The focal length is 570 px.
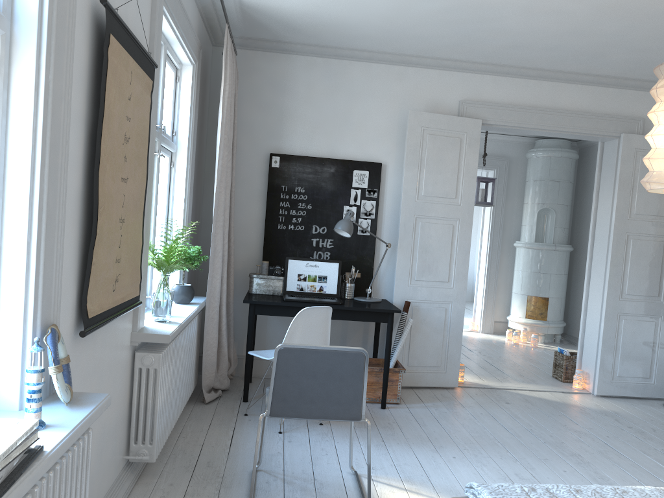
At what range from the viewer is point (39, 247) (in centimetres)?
160

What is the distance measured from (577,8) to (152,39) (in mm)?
2612

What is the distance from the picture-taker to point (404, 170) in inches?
188

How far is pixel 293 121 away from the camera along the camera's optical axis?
4856mm

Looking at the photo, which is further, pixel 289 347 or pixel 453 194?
pixel 453 194

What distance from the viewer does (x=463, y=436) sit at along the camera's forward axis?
152 inches

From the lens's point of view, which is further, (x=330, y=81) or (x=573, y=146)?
(x=573, y=146)

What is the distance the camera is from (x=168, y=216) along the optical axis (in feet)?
12.9

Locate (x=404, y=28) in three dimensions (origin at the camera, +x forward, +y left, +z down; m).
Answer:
(4.22, -0.53, -1.69)

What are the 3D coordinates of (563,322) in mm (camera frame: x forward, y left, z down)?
(7795, -3134, 855)

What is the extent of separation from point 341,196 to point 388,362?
146 centimetres

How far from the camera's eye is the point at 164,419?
2.99 meters

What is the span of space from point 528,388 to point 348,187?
246 cm

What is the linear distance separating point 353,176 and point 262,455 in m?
2.49

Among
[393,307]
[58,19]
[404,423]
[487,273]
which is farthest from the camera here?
[487,273]

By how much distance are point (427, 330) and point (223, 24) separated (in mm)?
2974

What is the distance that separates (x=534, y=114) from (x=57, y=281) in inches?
172

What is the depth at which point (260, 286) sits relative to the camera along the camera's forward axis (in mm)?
4546

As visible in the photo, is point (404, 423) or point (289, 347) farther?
point (404, 423)

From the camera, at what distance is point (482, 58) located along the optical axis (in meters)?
4.75

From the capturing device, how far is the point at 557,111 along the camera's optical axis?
197 inches

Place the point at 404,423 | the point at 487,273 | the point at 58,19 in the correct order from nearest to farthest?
the point at 58,19 < the point at 404,423 < the point at 487,273

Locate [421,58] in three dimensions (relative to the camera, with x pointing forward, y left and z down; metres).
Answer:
(4.83, -0.75, -1.69)
